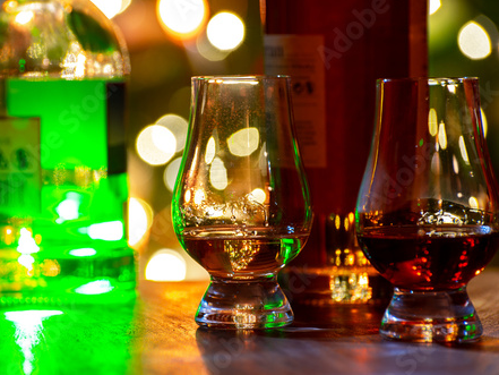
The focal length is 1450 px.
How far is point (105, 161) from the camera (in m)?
0.813
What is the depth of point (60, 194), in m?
0.803
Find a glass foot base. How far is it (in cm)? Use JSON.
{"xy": [431, 317], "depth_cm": 64.4}
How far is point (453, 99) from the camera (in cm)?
65.9
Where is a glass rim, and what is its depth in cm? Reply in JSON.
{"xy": [430, 79], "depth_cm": 66.0}
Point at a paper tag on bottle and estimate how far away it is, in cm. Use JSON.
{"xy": [303, 88], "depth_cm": 76.0}
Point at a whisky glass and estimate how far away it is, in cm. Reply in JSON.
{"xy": [242, 198], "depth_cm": 67.7}
